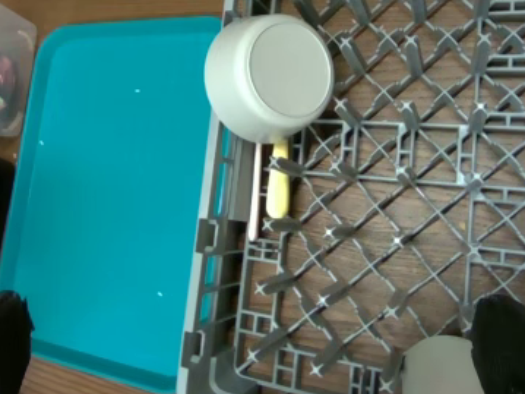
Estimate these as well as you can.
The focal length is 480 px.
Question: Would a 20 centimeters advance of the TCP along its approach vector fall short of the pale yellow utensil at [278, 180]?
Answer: yes

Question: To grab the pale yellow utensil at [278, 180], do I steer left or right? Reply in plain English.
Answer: With the gripper as reference, the pale yellow utensil at [278, 180] sits to the right.

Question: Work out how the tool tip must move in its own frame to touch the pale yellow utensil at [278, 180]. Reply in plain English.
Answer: In the end effector's own frame, reaching the pale yellow utensil at [278, 180] takes a move of 2.4 centimeters to the right, 14.7 centimeters down and 32.3 centimeters forward.

